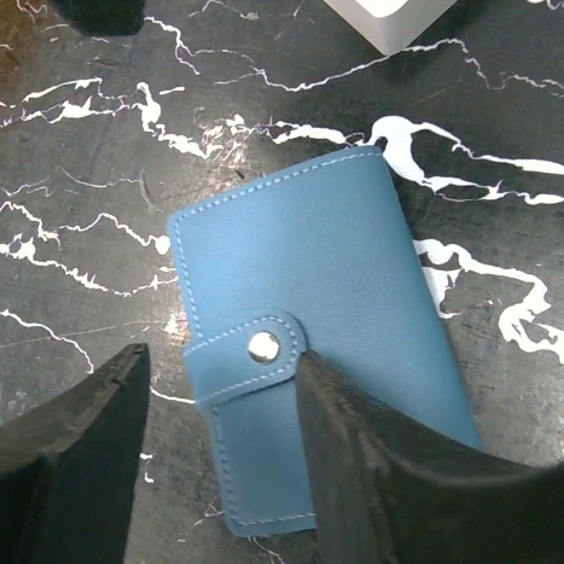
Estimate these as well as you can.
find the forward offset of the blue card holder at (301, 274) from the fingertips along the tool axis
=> Roughly 2.2 cm
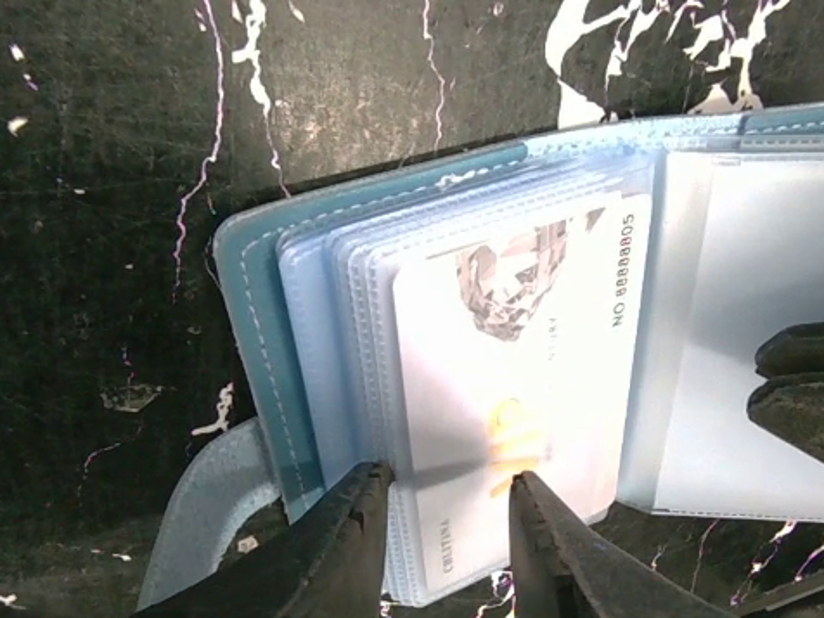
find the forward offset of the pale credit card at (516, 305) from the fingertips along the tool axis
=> Roughly 1.9 cm
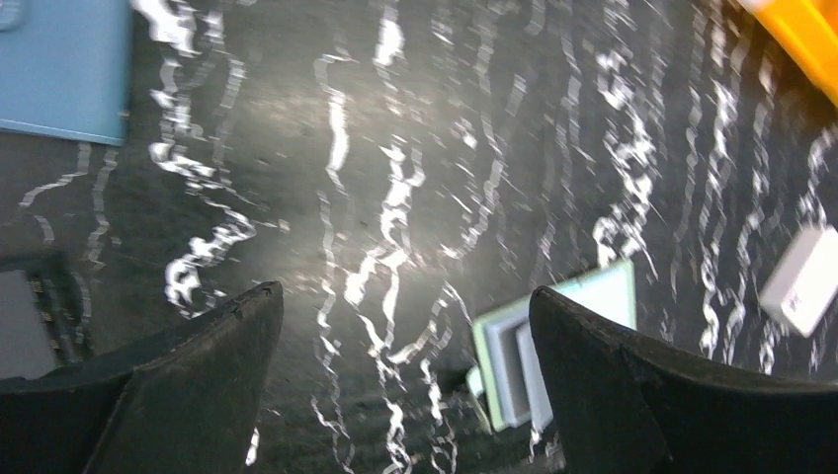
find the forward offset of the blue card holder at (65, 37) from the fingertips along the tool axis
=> Roughly 11.5 cm
